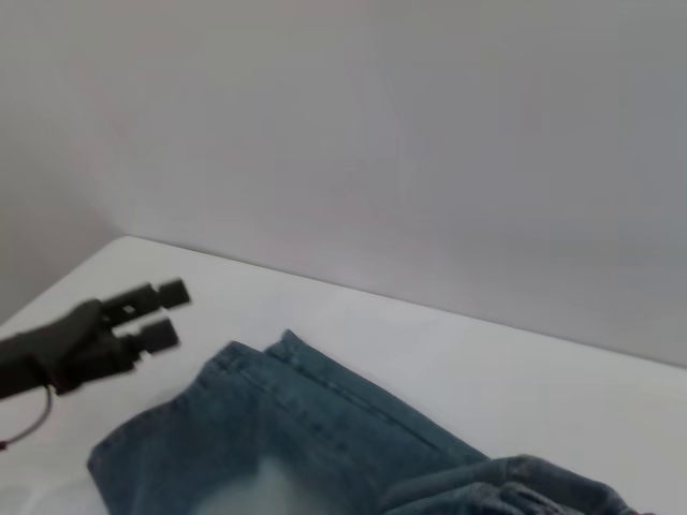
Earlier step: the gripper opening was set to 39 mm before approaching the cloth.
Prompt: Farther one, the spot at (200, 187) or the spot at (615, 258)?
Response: The spot at (200, 187).

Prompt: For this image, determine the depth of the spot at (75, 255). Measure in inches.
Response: Approx. 44.1 in.

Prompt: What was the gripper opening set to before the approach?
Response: 39 mm

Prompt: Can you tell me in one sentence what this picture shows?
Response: A black two-fingered gripper reaches in from the left over a piece of blue denim clothing lying on a white surface, with a plain pale wall behind it.

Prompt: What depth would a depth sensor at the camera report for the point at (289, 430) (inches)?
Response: Approx. 19.8 in.

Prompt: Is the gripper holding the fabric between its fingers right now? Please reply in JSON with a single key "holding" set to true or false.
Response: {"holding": false}

